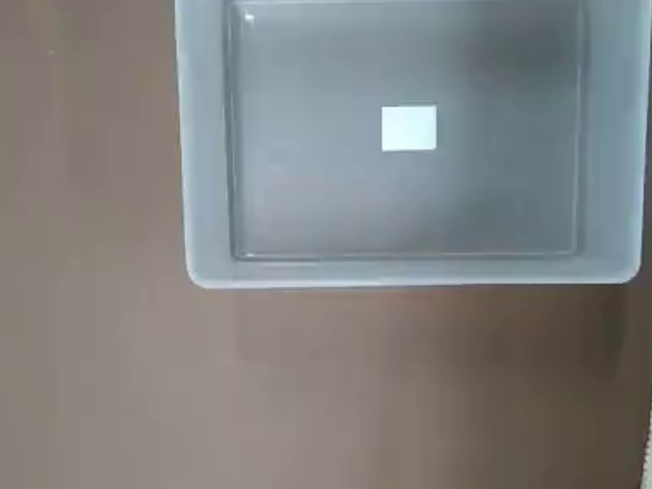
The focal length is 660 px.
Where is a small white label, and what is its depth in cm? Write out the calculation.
Position in the image: (410, 131)
Edge pixels: (382, 128), (435, 128)
Size in pixels = 435 − 382 = 53 px
Real size ≈ 4.4 cm
Depth = focal length × real size / size in pixels = 660 × 4.4 / 53 = 54.8 cm
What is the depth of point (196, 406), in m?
0.589
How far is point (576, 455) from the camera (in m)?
0.589
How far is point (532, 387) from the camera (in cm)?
58.1
